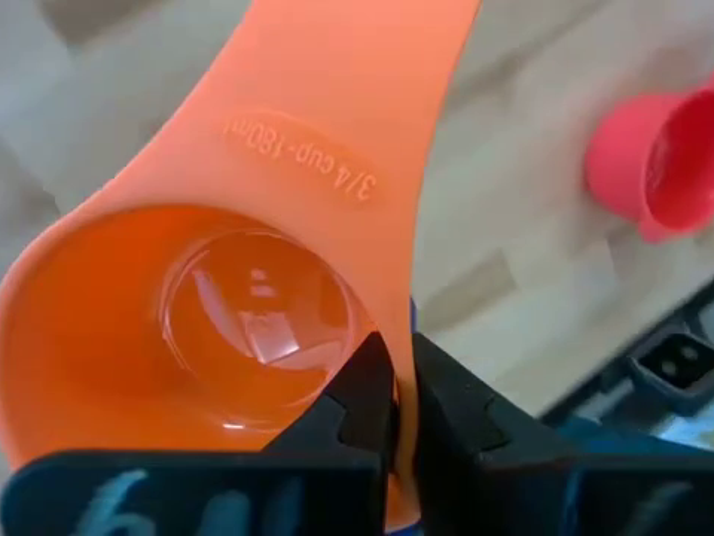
The depth at the orange cup @ (176,328) is 13 cm.
The depth at the spot at (606,37) is 26 cm.
The depth at the spot at (84,94) is 19 cm.
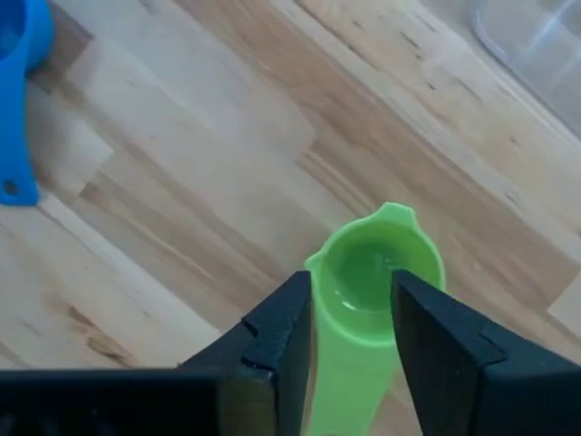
The depth at the spot at (340,69) is 23 cm.
The depth at the bowl @ (374,285) is 22 cm.
The depth at the spot at (0,228) is 24 cm.
